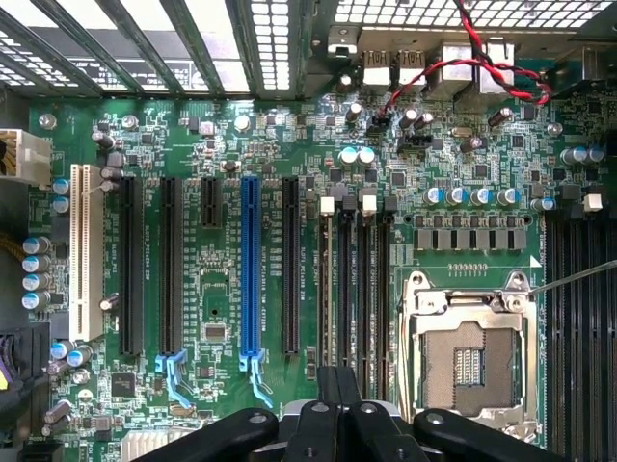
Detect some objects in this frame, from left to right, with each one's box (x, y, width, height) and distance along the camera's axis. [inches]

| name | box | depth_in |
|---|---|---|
| white plastic connector | [0, 129, 52, 60] | 6.9 |
| blue silver capacitor | [22, 237, 29, 18] | 7.4 |
| blue silver capacitor | [22, 273, 29, 19] | 7.4 |
| blue silver capacitor | [22, 255, 29, 18] | 7.3 |
| green motherboard | [30, 94, 587, 368] | 7.9 |
| blue silver capacitor | [50, 340, 24, 20] | 7.4 |
| blue silver capacitor | [52, 178, 18, 17] | 7.5 |
| blue silver capacitor | [52, 196, 18, 19] | 7.5 |
| blue silver capacitor | [67, 345, 26, 23] | 7.4 |
| white PCI slot | [69, 165, 35, 176] | 7.2 |
| black PCIe slot | [118, 177, 26, 178] | 7.6 |
| black PCIe slot | [159, 177, 24, 177] | 7.6 |
| black RAM slot | [201, 177, 22, 51] | 7.6 |
| blue PCIe slot | [239, 177, 34, 230] | 7.5 |
| black PCIe slot | [282, 177, 18, 178] | 7.7 |
| white plastic connector | [320, 196, 15, 20] | 7.3 |
| black PCIe slot | [337, 211, 17, 155] | 7.5 |
| black PCIe slot | [357, 213, 16, 186] | 8.0 |
| black PCIe slot | [376, 216, 16, 184] | 7.9 |
| black RAM slot | [546, 213, 71, 248] | 8.1 |

